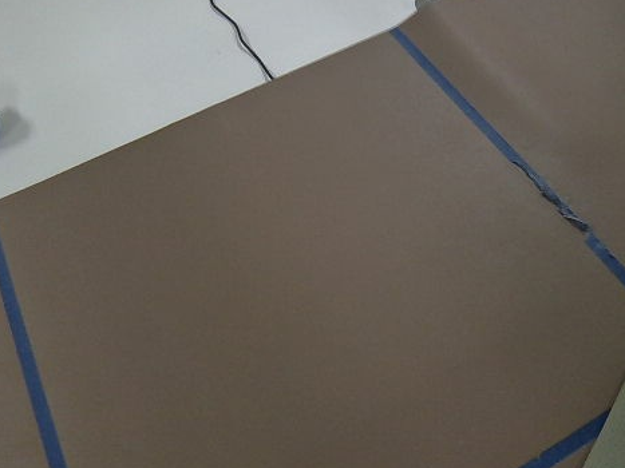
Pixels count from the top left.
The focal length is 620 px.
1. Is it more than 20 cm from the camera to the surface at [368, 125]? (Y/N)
Y.
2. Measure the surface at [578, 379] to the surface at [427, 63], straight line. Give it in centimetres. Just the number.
27.0
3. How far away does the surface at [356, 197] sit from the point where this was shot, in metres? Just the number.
0.442
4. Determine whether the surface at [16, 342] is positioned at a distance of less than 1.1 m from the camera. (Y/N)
Y.
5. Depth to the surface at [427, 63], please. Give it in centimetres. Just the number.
49.4
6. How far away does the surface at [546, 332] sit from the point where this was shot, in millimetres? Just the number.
370
